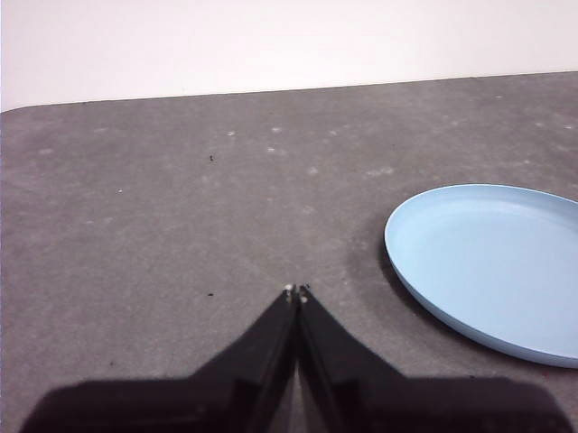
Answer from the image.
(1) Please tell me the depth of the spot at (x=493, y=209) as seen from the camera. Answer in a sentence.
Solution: I'd estimate 0.379 meters.
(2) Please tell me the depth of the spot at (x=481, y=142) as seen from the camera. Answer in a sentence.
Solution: I'd estimate 0.541 meters.
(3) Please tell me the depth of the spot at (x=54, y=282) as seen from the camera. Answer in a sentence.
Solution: I'd estimate 0.311 meters.
